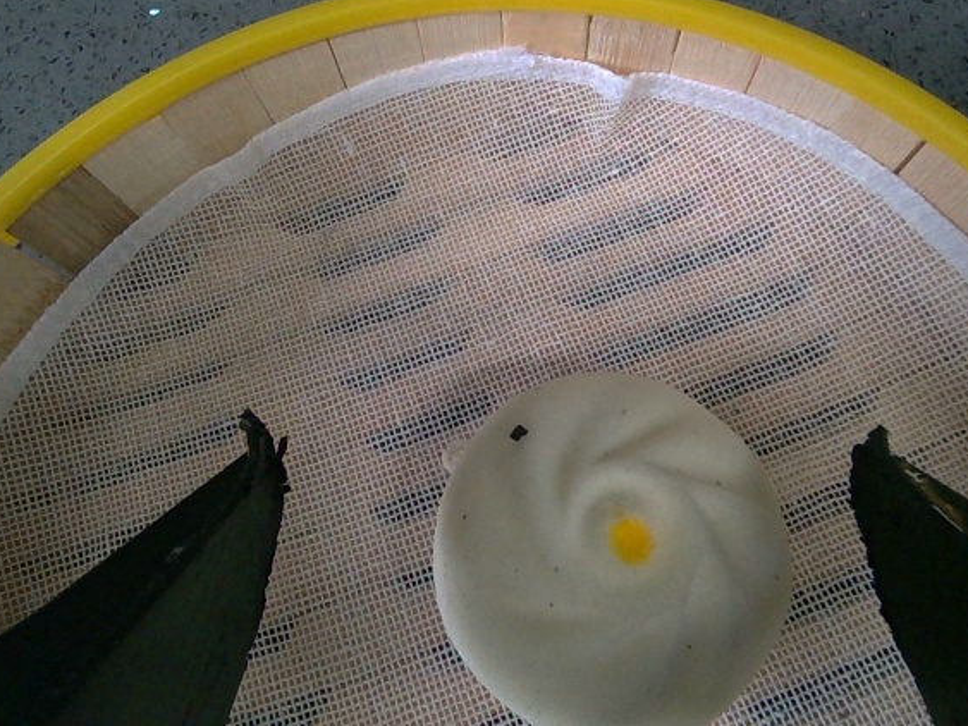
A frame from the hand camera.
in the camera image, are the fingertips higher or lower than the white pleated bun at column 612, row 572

Higher.

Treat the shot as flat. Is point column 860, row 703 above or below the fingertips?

Below.

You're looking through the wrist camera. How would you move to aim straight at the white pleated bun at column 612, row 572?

Right: 0.006 m, then down: 0.004 m.

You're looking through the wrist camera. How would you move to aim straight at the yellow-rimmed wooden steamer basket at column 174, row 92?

Left: 0.067 m, then up: 0.044 m.

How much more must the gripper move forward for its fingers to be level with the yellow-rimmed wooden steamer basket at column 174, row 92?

0.049 m.

